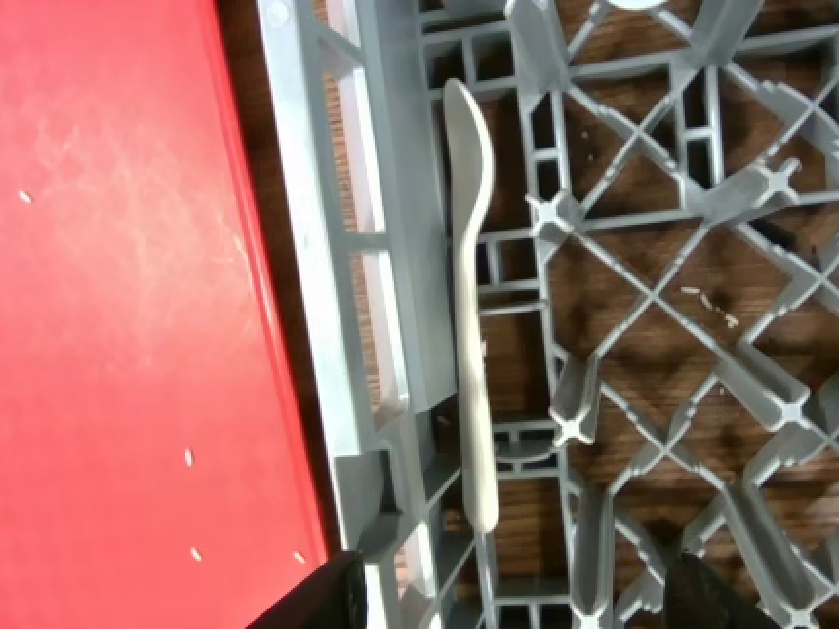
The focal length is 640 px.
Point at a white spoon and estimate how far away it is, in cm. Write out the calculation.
Pixel: (471, 153)
Endpoints: (466, 88), (489, 532)
Apparent span = √((489 − 466)² + (532 − 88)²) = 445 px
Actual span ≈ 15.3 cm
Depth = focal length × actual span ÷ apparent span = 640 × 15.3 ÷ 445 = 22.0 cm
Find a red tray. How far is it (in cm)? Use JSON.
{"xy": [112, 524], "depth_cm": 29.2}
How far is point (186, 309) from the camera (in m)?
0.27
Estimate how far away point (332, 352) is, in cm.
15.8
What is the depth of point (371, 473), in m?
0.17
